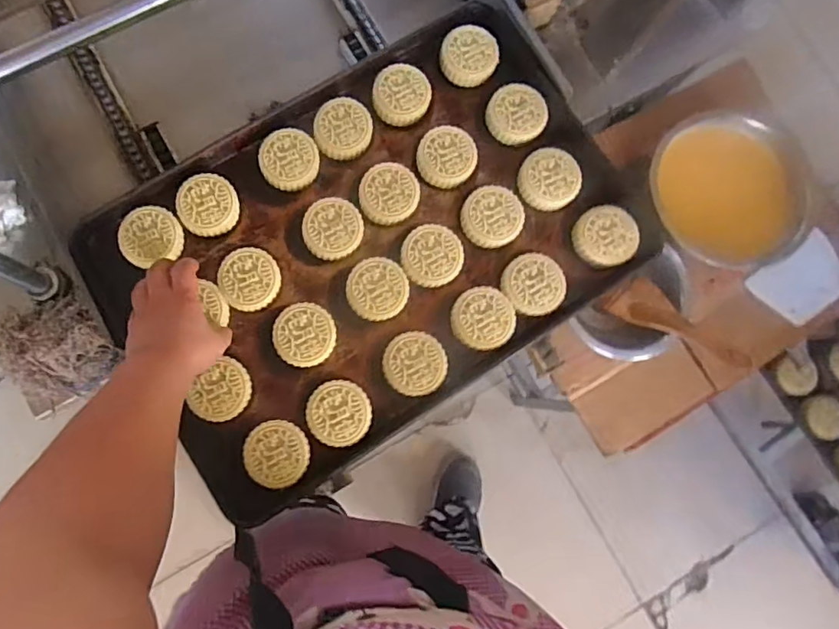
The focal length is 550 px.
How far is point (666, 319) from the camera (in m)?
0.73
